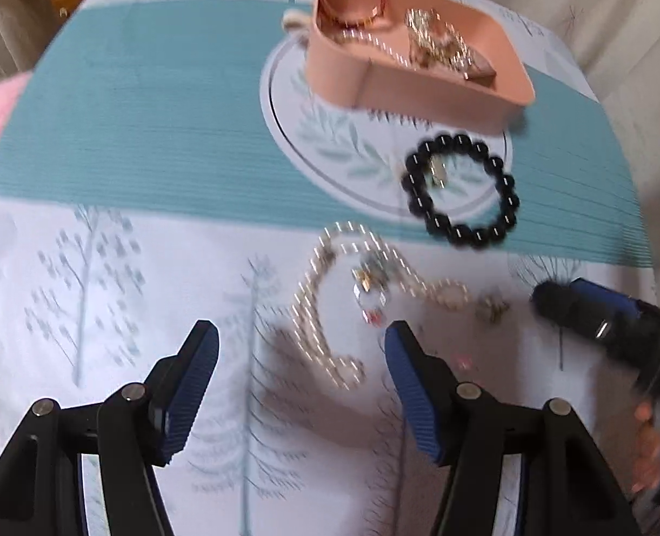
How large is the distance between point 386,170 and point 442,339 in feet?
0.378

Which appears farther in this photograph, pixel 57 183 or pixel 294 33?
pixel 294 33

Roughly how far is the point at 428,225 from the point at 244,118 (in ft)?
0.467

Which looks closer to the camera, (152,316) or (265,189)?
(152,316)

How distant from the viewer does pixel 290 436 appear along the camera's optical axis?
164 millimetres

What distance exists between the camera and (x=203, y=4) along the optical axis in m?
0.229

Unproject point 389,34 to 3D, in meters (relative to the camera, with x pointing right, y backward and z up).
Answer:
(0.061, -0.251, 0.215)

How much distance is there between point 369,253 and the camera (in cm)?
19.6

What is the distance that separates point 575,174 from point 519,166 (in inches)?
3.48

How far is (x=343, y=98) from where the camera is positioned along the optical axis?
21.0 centimetres

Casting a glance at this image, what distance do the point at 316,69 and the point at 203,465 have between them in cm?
26.0

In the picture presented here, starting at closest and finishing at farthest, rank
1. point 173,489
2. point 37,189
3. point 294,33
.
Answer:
point 173,489 < point 37,189 < point 294,33

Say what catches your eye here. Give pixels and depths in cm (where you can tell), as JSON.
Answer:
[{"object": "pink tray", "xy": [420, 85], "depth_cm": 19.4}, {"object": "pearl necklace", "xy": [306, 303]}, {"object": "black bead bracelet", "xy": [461, 190]}]

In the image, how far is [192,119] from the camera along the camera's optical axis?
19.7 cm

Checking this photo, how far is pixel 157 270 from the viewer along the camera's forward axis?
0.560ft

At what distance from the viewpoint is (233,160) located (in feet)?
0.640

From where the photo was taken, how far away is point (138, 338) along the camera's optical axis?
160 mm

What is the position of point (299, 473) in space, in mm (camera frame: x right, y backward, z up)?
(-14, -159, -115)
